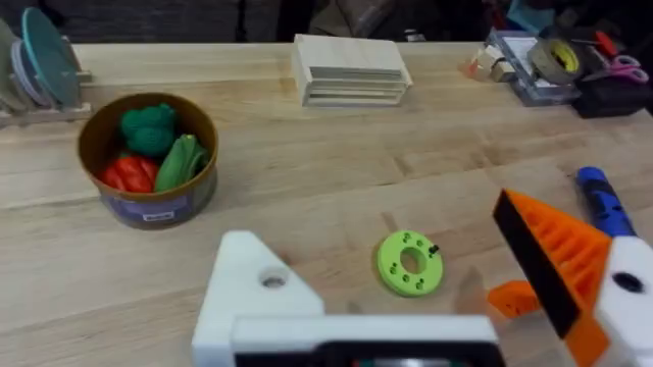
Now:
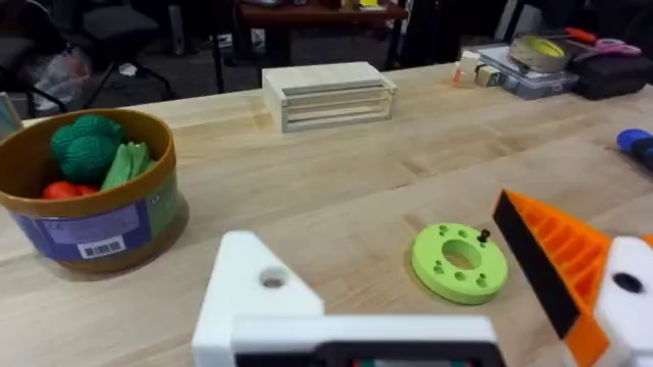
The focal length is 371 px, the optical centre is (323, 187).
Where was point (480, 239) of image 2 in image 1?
[431, 250]
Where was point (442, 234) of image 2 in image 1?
[404, 241]
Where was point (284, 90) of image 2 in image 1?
[311, 68]
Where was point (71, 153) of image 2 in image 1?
[138, 139]
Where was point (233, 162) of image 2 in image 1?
[256, 132]
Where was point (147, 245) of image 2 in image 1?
[189, 212]
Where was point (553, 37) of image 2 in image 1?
[579, 41]
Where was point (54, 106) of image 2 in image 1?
out of view
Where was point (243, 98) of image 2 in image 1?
[271, 53]
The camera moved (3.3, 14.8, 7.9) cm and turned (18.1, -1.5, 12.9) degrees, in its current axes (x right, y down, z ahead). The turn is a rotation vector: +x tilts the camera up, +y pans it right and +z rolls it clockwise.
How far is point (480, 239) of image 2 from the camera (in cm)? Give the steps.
In image 1: (431, 250)
Lens distortion: small
With the camera's turn undone = (431, 250) rotated by (-18.1, 1.5, -12.9) degrees = (480, 351)
Shift in y = 351 - 239 = 112 px
Pixels from centre = 351 - 187 = 164 px
Depth = (focal length × move down - pixels from centre × move ahead) / shift = (371 × 14.8 - 164 × 7.9) / 112 = (5490.8 - 1295.6) / 112 = 4195.2 / 112 = 37.5 cm
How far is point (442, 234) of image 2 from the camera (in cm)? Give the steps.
In image 1: (404, 241)
Lens distortion: small
With the camera's turn undone = (404, 241) rotated by (-18.1, 1.5, -12.9) degrees = (448, 347)
Shift in y = 347 - 234 = 113 px
Pixels from centre = 347 - 187 = 160 px
Depth = (focal length × move down - pixels from centre × move ahead) / shift = (371 × 14.8 - 160 × 7.9) / 113 = (5490.8 - 1264) / 113 = 4226.8 / 113 = 37.4 cm
